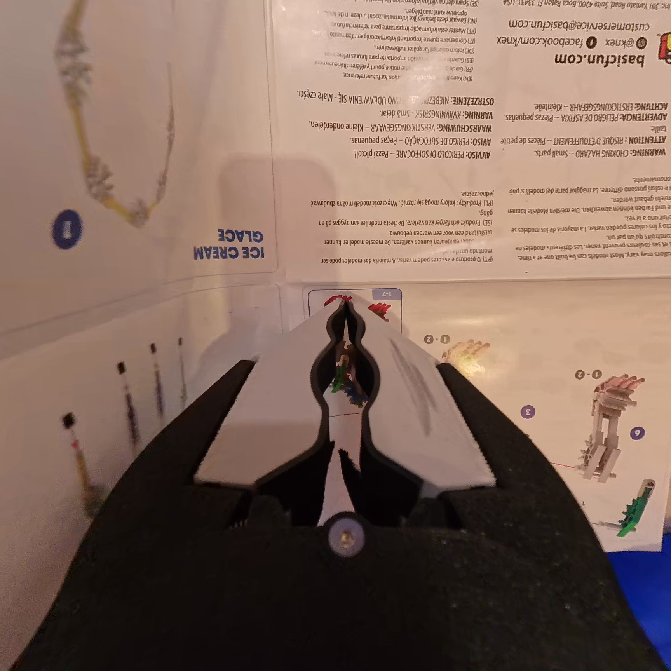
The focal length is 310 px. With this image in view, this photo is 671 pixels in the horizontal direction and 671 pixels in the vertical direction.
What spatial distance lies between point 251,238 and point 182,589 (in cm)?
13.2

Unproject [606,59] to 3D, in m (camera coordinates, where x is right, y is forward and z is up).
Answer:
(0.116, 0.129, 0.118)

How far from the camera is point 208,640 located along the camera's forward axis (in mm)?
41

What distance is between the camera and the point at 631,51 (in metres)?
0.128

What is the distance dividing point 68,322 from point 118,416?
1.30 inches

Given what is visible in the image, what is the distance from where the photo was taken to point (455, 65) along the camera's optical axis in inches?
5.24

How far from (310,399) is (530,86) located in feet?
0.537

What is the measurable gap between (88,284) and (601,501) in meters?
0.251

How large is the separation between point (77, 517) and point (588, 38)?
247mm

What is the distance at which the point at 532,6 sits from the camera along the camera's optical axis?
0.127m

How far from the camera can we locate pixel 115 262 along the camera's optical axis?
0.113 metres

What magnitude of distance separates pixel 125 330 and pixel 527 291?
0.560ft

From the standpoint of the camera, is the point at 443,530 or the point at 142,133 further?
the point at 142,133

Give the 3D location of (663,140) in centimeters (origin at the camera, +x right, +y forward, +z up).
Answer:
(14.8, 13.4, 8.7)

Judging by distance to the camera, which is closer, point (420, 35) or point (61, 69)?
point (61, 69)

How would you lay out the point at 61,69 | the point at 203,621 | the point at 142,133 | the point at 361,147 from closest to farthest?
1. the point at 203,621
2. the point at 61,69
3. the point at 142,133
4. the point at 361,147

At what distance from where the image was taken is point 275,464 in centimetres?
6.7

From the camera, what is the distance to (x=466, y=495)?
6.0cm

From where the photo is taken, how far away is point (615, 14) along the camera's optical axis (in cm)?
12.5

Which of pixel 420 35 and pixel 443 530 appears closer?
pixel 443 530

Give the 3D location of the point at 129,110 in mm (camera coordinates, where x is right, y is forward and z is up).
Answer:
(-65, 103, 71)

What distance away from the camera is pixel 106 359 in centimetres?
10.6

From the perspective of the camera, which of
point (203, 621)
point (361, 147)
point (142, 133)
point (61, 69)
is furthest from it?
point (361, 147)
